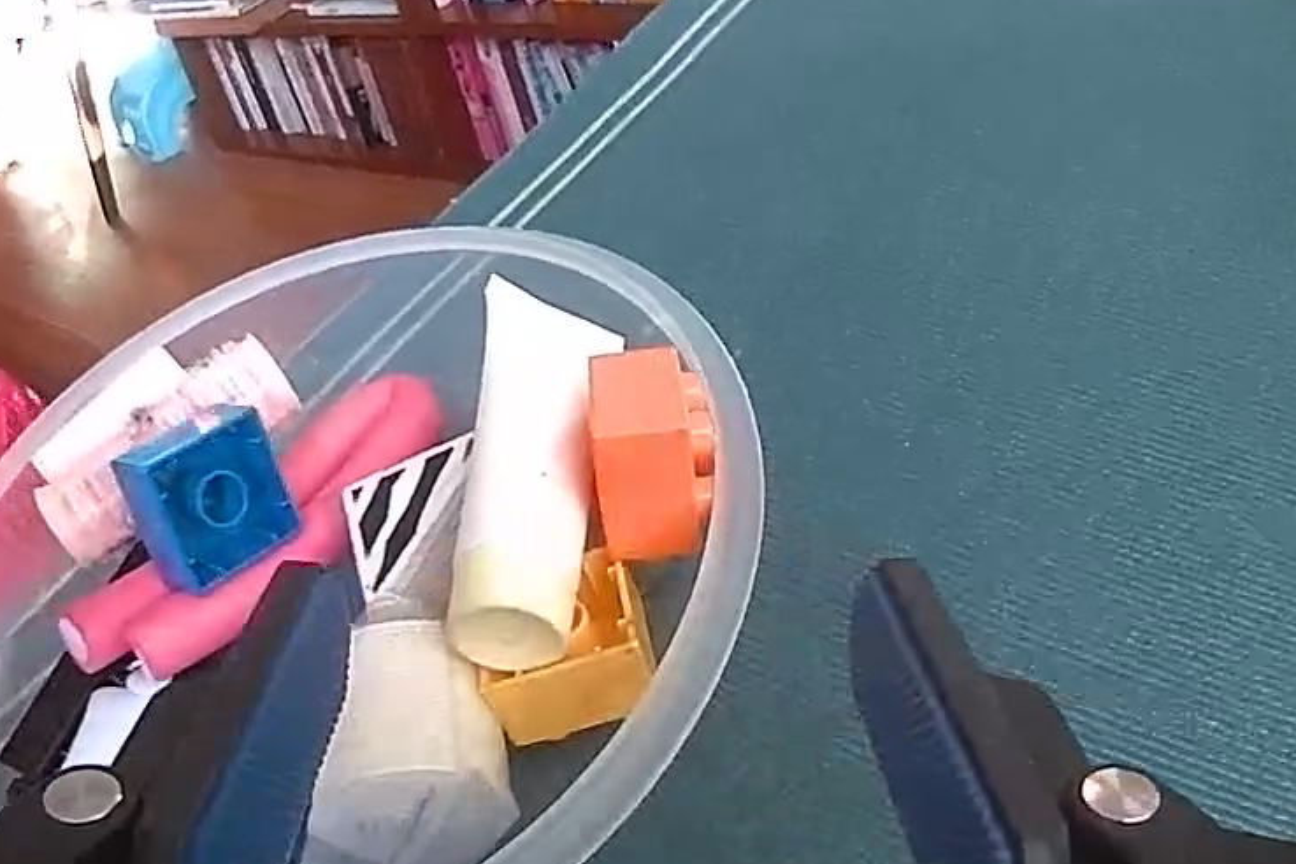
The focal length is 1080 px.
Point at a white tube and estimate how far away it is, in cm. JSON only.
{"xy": [524, 510], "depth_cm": 20.1}
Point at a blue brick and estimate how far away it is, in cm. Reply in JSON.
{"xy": [213, 510], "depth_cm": 22.0}
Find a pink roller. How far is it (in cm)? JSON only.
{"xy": [388, 422], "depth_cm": 26.7}
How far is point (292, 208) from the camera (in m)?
2.02
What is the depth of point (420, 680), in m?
0.19
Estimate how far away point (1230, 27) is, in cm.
34.4
